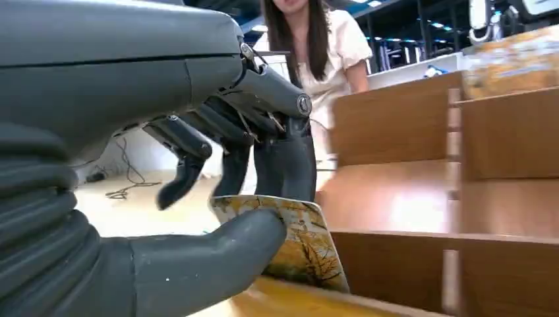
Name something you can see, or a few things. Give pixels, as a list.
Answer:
- card (298, 242)

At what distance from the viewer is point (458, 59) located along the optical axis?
2.120 metres

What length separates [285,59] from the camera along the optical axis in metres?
0.620

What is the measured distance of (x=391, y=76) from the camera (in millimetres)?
2403
